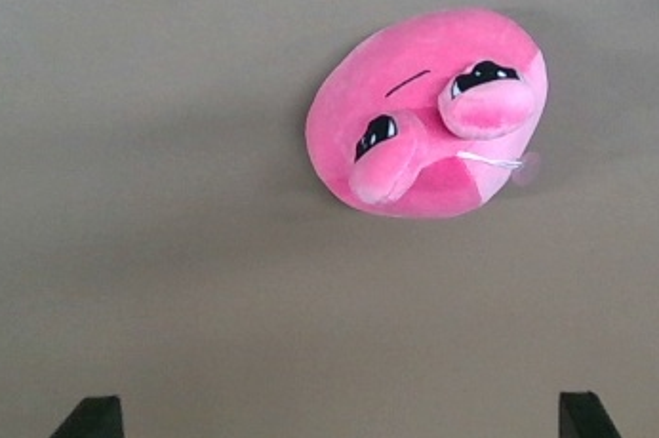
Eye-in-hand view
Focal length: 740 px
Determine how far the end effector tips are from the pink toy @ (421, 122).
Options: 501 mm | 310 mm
310 mm
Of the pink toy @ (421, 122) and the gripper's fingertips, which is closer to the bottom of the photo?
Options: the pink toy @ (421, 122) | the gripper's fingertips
the gripper's fingertips
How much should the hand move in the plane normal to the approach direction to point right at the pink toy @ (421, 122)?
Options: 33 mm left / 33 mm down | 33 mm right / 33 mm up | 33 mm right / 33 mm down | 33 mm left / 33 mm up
33 mm right / 33 mm up
